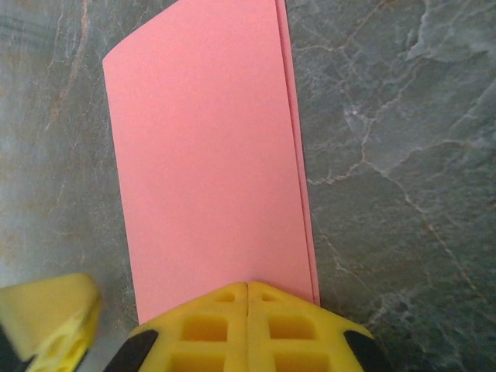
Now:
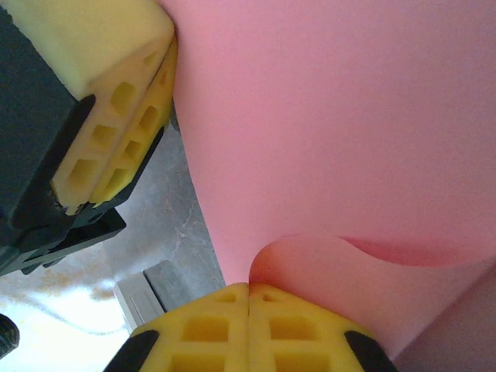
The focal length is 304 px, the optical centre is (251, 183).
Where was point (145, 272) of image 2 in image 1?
out of view
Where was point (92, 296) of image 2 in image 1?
out of view
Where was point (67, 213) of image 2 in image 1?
out of view
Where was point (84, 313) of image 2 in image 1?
out of view
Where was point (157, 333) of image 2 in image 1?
on the gripper
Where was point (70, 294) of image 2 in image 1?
out of view
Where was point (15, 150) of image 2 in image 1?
out of view
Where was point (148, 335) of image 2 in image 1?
on the gripper
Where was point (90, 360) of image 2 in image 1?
out of view
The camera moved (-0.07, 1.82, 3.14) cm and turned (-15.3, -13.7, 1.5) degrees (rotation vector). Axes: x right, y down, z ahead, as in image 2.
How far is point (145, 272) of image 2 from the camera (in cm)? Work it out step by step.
Same point in image 1: out of view, so can't triangulate
Depth ≈ 26.8 cm
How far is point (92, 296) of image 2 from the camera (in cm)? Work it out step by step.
Same point in image 1: out of view, so can't triangulate
Depth ≈ 61.1 cm
